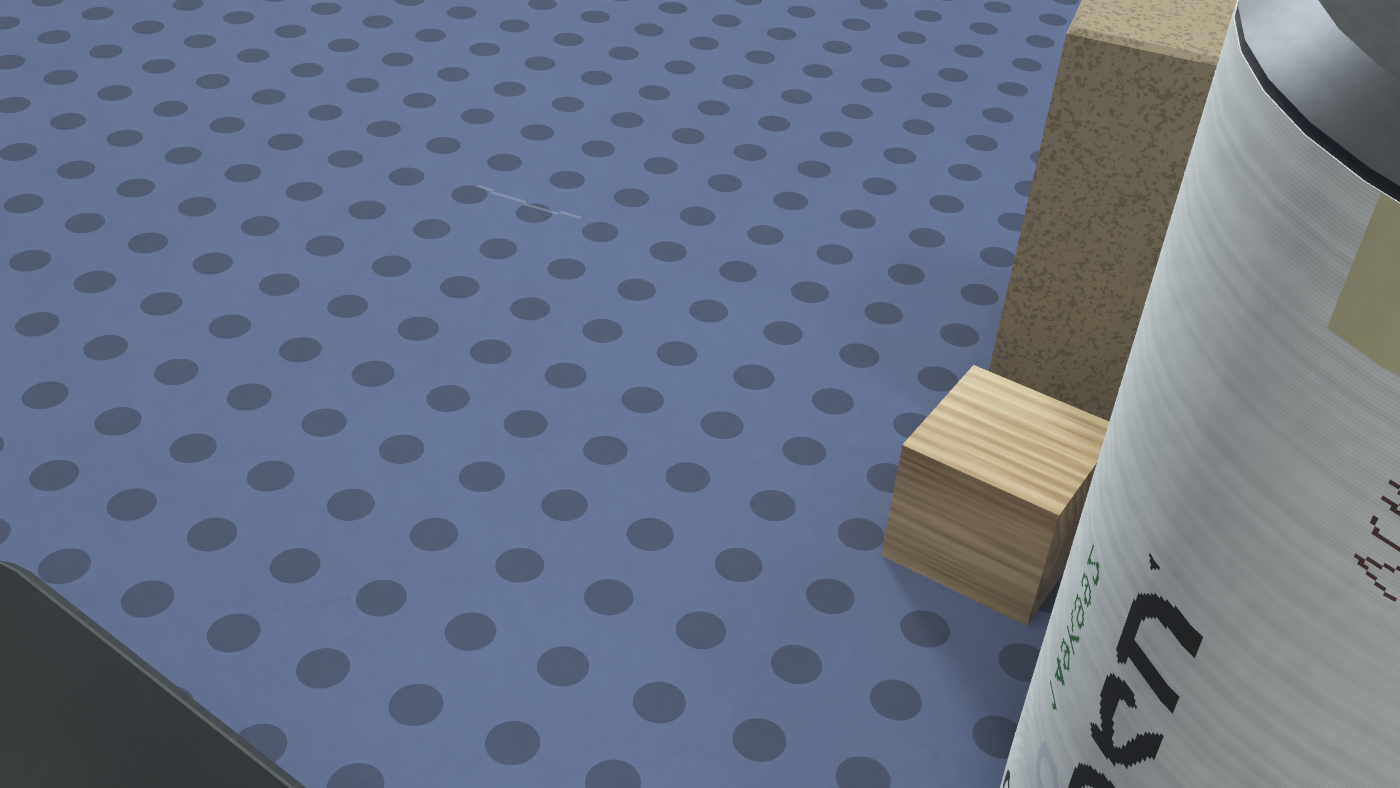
Input: How far apart, point to point, are the block @ (994, 492) and the spot at (1242, 191)?
[A] 15.7 cm [B] 9.2 cm
Output: B
Input: Farther one, the spot at (692, 481) or the spot at (565, 696)?
[A] the spot at (692, 481) [B] the spot at (565, 696)
Output: A
Input: 38 cm — is the block @ (994, 492) closer than that to the camera?
[A] Yes [B] No
Output: A
Input: What's the spatial distance between the spot at (1168, 589) and the spot at (565, 696)?
[A] 9.1 cm [B] 5.0 cm
Output: A
Input: Estimate the true distance between the spot at (1067, 176) and the spot at (692, 481).
[A] 13.9 cm [B] 7.1 cm
Output: B
Input: Depth check: which is nearer the camera, the spot at (1168, 589) or the spot at (795, 402)?
[A] the spot at (795, 402) [B] the spot at (1168, 589)
Output: B
Input: For this image, is the camera closer to the spot at (1242, 191) or not, when compared with the spot at (1067, 176)?
[A] Yes [B] No
Output: A
Input: From where this photo was taken, how far away is the spot at (1249, 85)?
[A] 4.0 cm [B] 11.3 cm [C] 6.7 cm
Output: B
